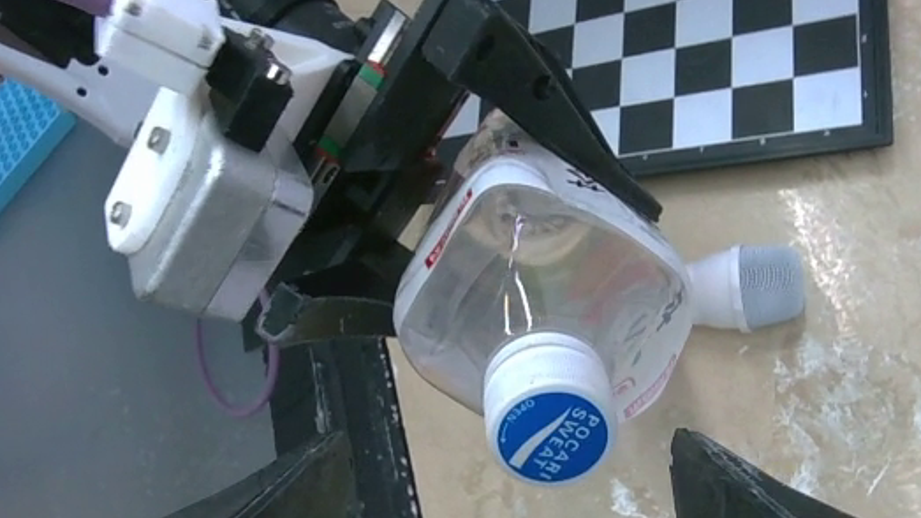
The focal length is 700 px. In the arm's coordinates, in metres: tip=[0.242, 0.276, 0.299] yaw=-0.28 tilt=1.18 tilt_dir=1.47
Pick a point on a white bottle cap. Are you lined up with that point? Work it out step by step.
White bottle cap: pixel (548, 395)
Where the gripper would land if it went straight down: (515, 449)
Error right in the picture ≈ 0.009 m
Error up in the picture ≈ 0.011 m
Picture right, in the arm's axes = (cos(yaw), sin(yaw)) = (cos(-0.28), sin(-0.28)) = (0.961, -0.276)
Picture up, in the arm's axes = (-sin(yaw), cos(yaw)) = (0.276, 0.961)
Move = error right × picture right + error up × picture up = 0.009 × (0.961, -0.276) + 0.011 × (0.276, 0.961) = (0.012, 0.008) m
New position = tip + move = (0.242, 0.276) + (0.012, 0.008) = (0.254, 0.284) m
Length of the move = √(0.012² + 0.008²) = 0.014 m
Lined up (within 0.02 m)? 0.014 < 0.02, so yes
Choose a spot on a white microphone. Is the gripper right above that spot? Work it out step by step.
White microphone: pixel (749, 289)
Where the gripper would land if it went straight down: (515, 449)
Error right in the picture ≈ 0.035 m
Error up in the picture ≈ 0.113 m
Picture right, in the arm's axes = (cos(yaw), sin(yaw)) = (cos(-0.28), sin(-0.28)) = (0.961, -0.276)
Picture up, in the arm's axes = (-sin(yaw), cos(yaw)) = (0.276, 0.961)
Move = error right × picture right + error up × picture up = 0.035 × (0.961, -0.276) + 0.113 × (0.276, 0.961) = (0.065, 0.099) m
New position = tip + move = (0.242, 0.276) + (0.065, 0.099) = (0.307, 0.375) m
Length of the move = √(0.065² + 0.099²) = 0.118 m
Lined up (within 0.02 m)? 0.118 ≥ 0.02, so no
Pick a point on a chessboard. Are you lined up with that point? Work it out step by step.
Chessboard: pixel (714, 48)
Where the gripper would land if it went straight down: (515, 449)
Error right in the picture ≈ 0.028 m
Error up in the picture ≈ 0.283 m
Picture right, in the arm's axes = (cos(yaw), sin(yaw)) = (cos(-0.28), sin(-0.28)) = (0.961, -0.276)
Picture up, in the arm's axes = (-sin(yaw), cos(yaw)) = (0.276, 0.961)
Move = error right × picture right + error up × picture up = 0.028 × (0.961, -0.276) + 0.283 × (0.276, 0.961) = (0.105, 0.264) m
New position = tip + move = (0.242, 0.276) + (0.105, 0.264) = (0.347, 0.540) m
Length of the move = √(0.105² + 0.264²) = 0.284 m
Lined up (within 0.02 m)? 0.284 ≥ 0.02, so no
